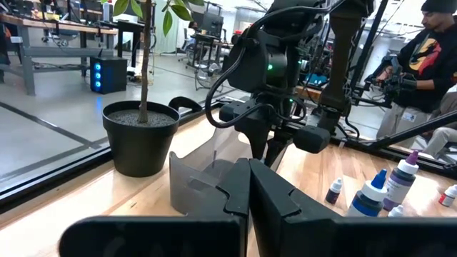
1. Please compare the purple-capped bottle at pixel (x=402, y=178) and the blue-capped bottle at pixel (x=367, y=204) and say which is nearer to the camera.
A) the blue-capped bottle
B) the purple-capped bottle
A)
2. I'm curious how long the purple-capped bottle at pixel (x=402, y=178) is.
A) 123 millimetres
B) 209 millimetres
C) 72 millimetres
A)
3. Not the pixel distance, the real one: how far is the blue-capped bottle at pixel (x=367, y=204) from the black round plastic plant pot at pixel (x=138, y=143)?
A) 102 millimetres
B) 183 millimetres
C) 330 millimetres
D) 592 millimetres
C)
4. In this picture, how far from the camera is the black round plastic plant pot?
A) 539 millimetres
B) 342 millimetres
B)
